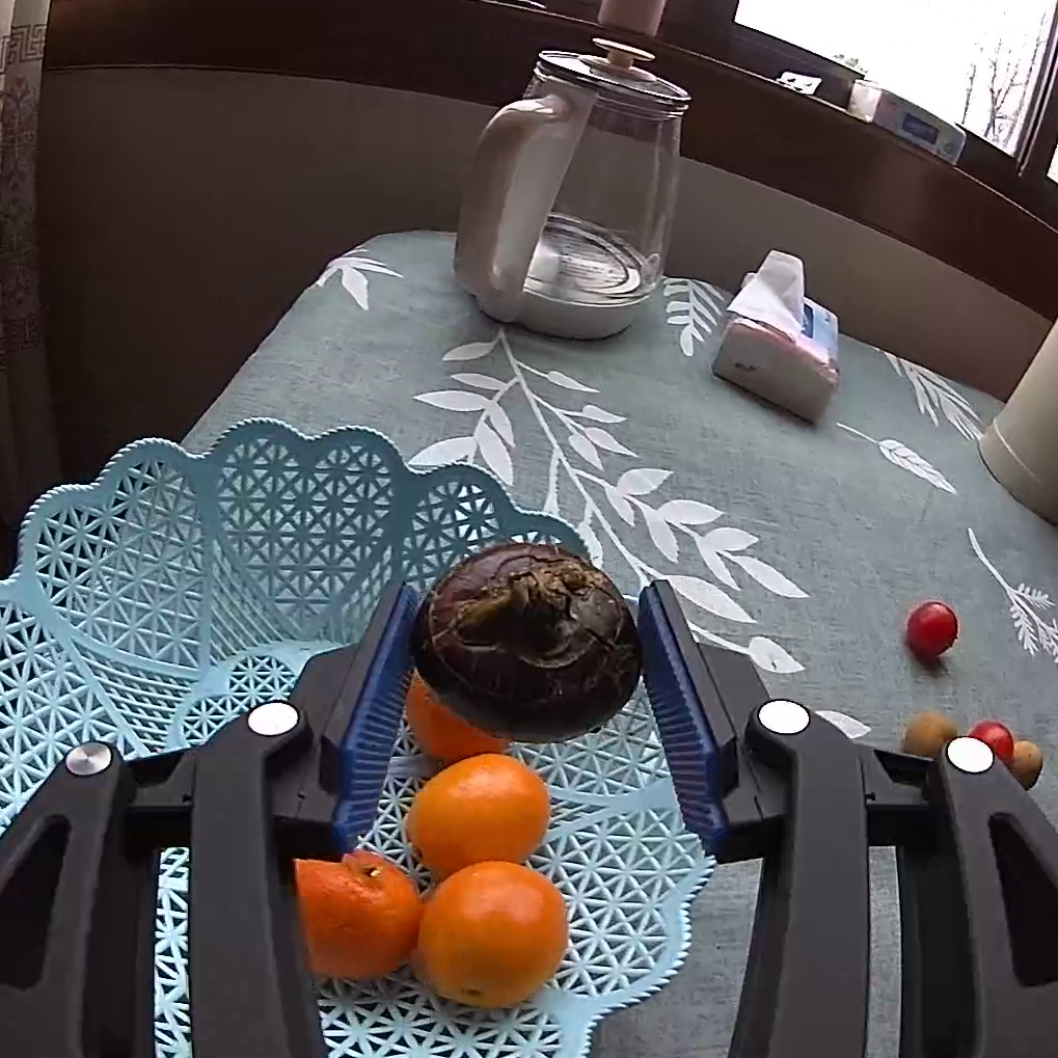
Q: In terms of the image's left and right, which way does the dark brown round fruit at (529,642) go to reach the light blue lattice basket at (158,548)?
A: left
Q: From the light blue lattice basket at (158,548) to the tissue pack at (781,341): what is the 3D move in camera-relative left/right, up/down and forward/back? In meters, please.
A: 0.306 meters to the right / 0.107 meters up / 0.243 meters forward
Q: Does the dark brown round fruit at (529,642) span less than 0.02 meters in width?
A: no
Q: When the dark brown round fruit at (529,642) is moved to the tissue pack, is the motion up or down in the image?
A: up
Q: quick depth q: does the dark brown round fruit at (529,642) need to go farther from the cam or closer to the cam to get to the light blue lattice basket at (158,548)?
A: farther
